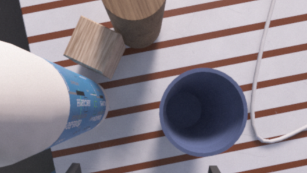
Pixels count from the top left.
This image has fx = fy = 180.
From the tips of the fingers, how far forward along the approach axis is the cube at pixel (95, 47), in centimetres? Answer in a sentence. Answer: For the fingertips to be even with the cube at pixel (95, 47), the arm must advance 6.5 cm.
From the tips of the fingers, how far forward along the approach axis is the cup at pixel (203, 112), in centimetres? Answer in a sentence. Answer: The fingertips would draw level with the cup at pixel (203, 112) after a forward move of 7.6 cm.
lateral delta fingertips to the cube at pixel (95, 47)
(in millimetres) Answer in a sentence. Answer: To be in line with the cube at pixel (95, 47), the fingertips should slide 49 mm left.
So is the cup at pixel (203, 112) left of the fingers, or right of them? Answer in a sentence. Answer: With respect to the fingers, the cup at pixel (203, 112) is located on the right.
